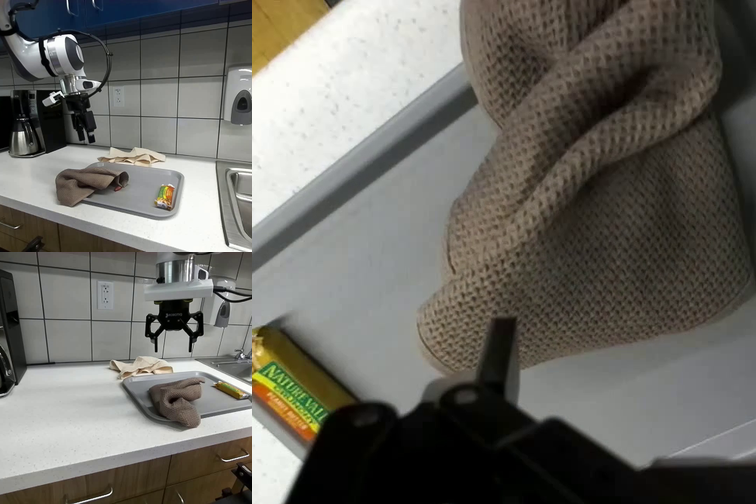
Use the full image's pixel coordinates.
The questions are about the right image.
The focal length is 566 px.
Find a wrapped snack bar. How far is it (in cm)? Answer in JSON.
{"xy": [287, 388], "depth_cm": 37.2}
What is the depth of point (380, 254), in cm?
35.0
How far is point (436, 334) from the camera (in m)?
0.29
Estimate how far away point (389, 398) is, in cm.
40.0
